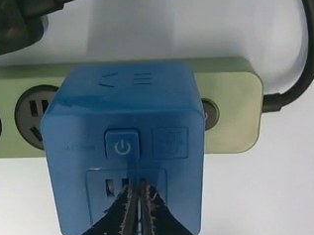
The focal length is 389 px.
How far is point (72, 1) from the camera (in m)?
0.209
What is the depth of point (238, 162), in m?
0.243
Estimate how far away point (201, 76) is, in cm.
19.5
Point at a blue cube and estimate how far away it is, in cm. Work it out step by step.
Position in the image: (114, 116)
Edge pixels: (45, 153), (203, 147)
Size in the image = √((203 - 45)² + (153 - 147)²) = 158 px
Actual size ≈ 5.9 cm
Distance = focal length × actual size / size in the image = 389 × 5.9 / 158 = 14.5 cm
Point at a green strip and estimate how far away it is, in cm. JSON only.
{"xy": [233, 116], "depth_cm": 20.2}
